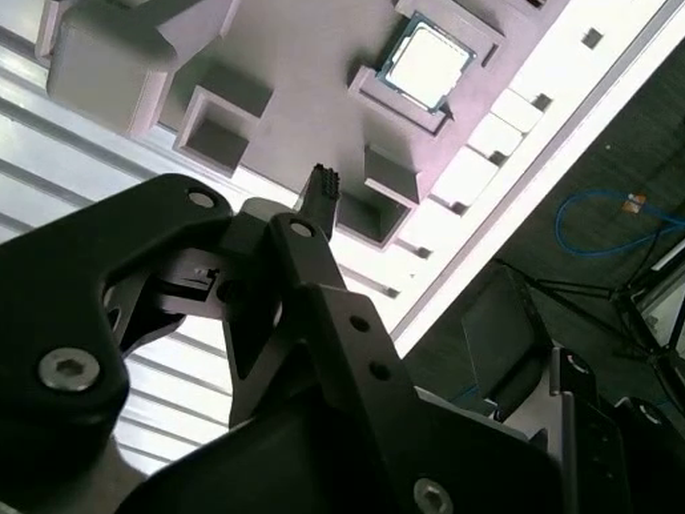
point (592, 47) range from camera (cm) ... 28
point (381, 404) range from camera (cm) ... 8
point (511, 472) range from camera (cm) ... 8
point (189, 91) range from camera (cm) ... 30
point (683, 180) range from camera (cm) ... 122
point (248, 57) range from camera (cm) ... 29
